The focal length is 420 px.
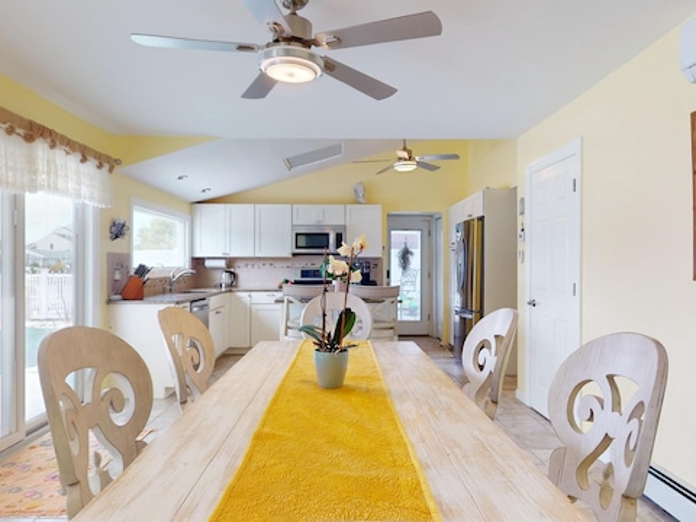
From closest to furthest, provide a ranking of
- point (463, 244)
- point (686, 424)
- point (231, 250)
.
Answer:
1. point (686, 424)
2. point (463, 244)
3. point (231, 250)

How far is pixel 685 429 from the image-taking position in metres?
2.02

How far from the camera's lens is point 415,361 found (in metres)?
1.85

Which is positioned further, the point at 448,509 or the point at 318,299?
the point at 318,299

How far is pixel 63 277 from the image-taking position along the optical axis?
10.3 feet

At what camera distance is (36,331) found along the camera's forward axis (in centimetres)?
286

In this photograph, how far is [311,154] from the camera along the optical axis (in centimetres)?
432

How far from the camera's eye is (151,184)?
4.49m

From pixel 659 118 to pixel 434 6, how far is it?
4.27ft

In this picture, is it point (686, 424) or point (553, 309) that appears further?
point (553, 309)

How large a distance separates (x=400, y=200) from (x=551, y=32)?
4255mm

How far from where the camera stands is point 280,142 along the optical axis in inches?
163

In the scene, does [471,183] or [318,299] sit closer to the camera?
[318,299]

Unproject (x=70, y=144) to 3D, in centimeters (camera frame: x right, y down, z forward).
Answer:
(-192, -81, 289)

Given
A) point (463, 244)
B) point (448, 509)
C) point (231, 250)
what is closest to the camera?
point (448, 509)

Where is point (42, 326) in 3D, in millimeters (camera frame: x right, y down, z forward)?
(-2138, 461, 2917)

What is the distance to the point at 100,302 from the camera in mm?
3474

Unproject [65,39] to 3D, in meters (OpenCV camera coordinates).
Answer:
(-1.38, -1.08, 2.03)

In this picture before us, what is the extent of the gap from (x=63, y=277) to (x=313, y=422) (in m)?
2.89

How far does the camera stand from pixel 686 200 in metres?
2.00

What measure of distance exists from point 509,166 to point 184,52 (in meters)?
3.55

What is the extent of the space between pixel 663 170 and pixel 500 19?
1.11 m

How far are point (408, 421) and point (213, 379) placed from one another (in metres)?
3.55
